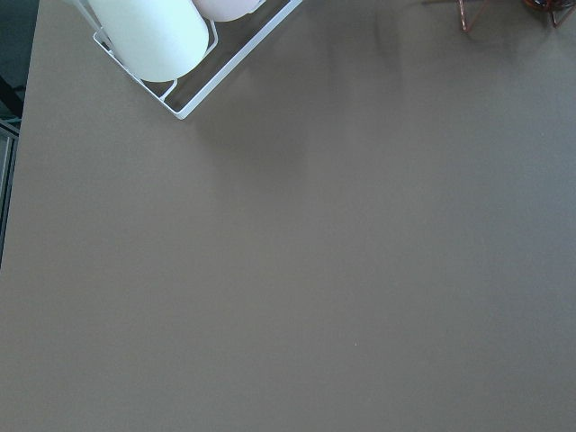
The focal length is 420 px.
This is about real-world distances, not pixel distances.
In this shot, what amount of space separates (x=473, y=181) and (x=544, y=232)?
0.244 ft

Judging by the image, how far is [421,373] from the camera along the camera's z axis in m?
0.354

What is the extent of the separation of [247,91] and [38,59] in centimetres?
22.8

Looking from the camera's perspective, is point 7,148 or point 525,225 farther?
point 7,148

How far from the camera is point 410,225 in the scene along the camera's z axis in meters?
0.379

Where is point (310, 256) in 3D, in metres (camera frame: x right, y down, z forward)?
(0.020, 0.035, 0.379)

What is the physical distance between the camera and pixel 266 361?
365 mm

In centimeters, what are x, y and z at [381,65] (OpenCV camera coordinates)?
(9.1, -15.0, 41.0)

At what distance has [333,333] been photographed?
1.198 ft

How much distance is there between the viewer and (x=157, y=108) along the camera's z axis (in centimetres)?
41.8

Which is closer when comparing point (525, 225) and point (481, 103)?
point (525, 225)

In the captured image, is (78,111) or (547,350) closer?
(547,350)

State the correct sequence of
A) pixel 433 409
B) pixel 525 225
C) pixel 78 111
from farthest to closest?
pixel 78 111 > pixel 525 225 > pixel 433 409

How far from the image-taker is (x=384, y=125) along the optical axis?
39.8cm

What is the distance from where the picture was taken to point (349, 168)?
15.46 inches

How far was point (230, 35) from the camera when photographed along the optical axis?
1.389 feet

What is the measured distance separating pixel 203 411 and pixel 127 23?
311mm

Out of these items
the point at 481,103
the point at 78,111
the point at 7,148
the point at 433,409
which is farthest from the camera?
the point at 7,148

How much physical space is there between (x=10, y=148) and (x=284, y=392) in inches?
46.61

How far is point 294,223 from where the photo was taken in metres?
0.386

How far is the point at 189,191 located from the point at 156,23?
15.4 centimetres

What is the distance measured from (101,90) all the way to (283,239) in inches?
9.57

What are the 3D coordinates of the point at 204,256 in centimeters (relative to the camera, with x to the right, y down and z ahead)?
(-7.7, 3.6, 38.6)
